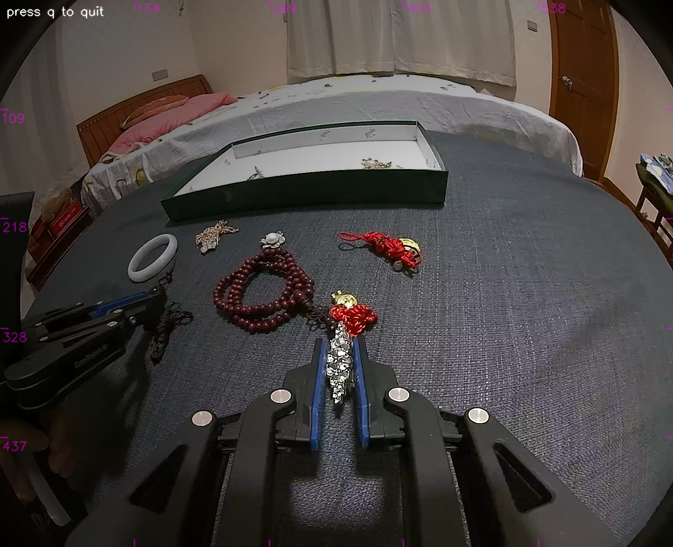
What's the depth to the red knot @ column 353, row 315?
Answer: 141 mm
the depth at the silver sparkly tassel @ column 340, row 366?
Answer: 121 mm
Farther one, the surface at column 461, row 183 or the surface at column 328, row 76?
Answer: The surface at column 328, row 76
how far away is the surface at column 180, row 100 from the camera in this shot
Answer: 1062 mm
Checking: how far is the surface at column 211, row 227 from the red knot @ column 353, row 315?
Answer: 184 mm
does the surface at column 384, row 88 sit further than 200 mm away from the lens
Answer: Yep
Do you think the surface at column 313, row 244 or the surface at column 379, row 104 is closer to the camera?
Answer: The surface at column 313, row 244
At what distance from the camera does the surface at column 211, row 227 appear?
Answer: 237 mm
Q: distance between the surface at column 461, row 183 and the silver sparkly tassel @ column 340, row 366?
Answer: 241 mm
